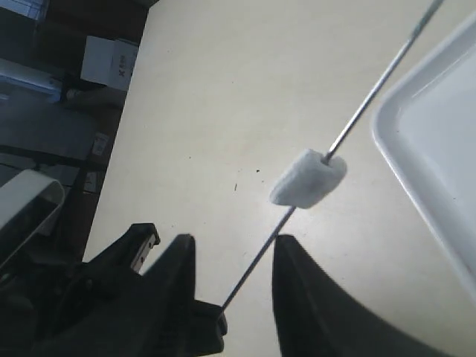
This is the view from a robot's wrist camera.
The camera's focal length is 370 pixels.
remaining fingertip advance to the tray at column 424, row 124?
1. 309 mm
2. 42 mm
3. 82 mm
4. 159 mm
4.
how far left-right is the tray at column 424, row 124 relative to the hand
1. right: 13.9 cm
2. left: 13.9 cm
1.
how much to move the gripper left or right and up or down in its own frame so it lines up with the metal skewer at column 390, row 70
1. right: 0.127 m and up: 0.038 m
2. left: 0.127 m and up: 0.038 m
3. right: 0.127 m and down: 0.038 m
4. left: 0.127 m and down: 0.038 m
1.
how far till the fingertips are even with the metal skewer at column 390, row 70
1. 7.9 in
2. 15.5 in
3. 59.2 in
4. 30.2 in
1.
